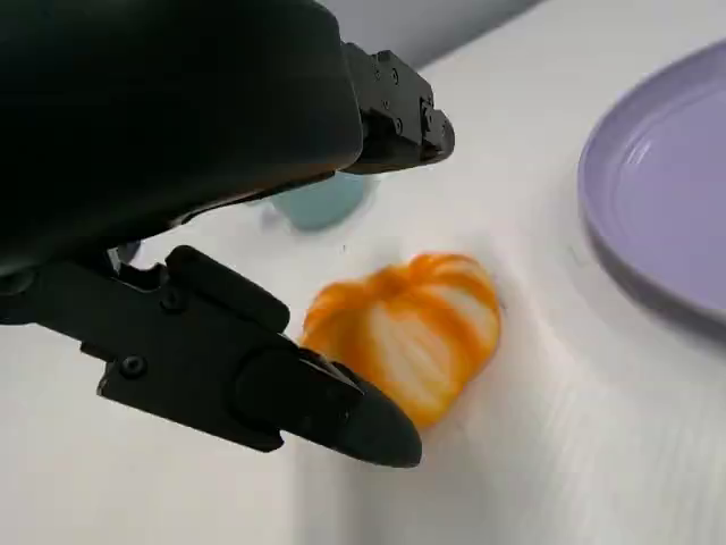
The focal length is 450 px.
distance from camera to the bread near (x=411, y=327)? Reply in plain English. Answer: Looks like 19.5 cm.
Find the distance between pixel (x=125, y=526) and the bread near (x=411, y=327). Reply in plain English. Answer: approx 20.9 cm
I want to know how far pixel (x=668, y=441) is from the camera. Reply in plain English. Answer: The camera is 16.5 cm from pixel (x=668, y=441).
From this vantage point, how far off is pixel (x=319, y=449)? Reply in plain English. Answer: It's 23.0 cm away.
